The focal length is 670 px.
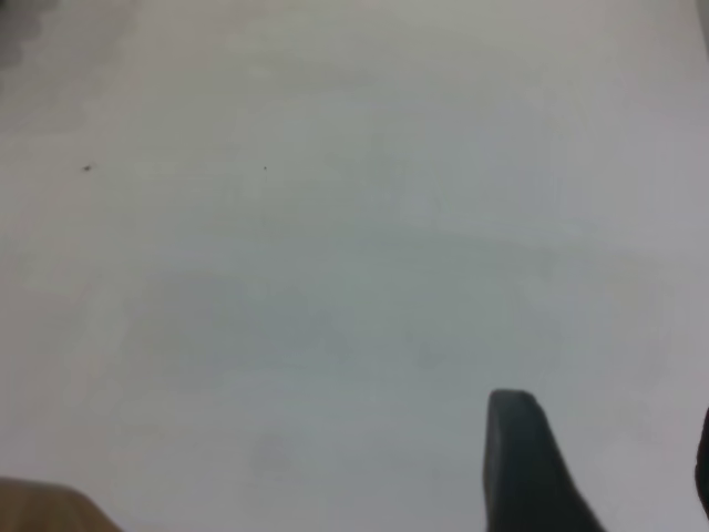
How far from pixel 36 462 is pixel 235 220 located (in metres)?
0.213

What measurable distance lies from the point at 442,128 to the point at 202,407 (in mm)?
290

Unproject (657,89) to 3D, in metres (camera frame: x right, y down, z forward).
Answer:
(0.256, -0.152, 0.565)

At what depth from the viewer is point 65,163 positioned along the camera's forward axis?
1.790 feet

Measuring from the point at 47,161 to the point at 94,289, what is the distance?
0.132 meters

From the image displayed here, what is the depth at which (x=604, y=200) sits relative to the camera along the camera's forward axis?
1.682 feet

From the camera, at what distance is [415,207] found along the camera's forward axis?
51.5 centimetres

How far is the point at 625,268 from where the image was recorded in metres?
0.484

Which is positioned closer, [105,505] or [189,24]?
[105,505]

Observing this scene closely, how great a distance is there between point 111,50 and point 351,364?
0.368 metres

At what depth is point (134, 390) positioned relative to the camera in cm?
45.1

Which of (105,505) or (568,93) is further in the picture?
(568,93)

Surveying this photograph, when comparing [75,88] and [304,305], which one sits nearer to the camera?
[304,305]

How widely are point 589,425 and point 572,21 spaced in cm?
36.8

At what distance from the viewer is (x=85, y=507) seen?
420mm

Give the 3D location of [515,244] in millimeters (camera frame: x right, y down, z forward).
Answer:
(123, -20, 497)

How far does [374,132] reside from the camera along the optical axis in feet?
1.811

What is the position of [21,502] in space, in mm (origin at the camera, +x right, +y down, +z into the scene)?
(-203, 144, 423)

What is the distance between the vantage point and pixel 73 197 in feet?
1.735

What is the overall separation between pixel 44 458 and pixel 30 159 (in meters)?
0.248

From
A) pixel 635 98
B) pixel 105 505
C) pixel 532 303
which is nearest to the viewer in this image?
pixel 105 505

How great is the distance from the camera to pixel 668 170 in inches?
20.66

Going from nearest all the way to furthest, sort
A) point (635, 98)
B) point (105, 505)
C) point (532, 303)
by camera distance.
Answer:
point (105, 505) → point (532, 303) → point (635, 98)
